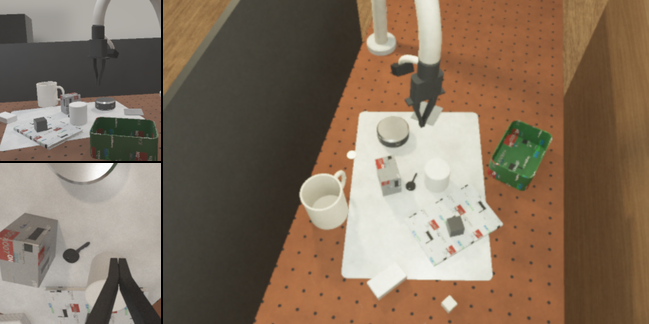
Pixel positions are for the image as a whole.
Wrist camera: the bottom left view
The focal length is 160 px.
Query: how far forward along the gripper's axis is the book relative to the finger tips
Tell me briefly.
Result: About 10.3 cm along the axis.
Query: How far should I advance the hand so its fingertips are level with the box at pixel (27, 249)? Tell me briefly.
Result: Looks like 4.9 cm.
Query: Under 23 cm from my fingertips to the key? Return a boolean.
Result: true
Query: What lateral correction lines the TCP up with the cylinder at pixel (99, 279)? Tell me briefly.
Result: Just about 1.5 cm left.
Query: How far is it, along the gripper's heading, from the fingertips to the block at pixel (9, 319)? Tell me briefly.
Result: I'd say 10.5 cm.
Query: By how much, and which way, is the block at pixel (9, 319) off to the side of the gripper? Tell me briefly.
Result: From here, 20.8 cm left.
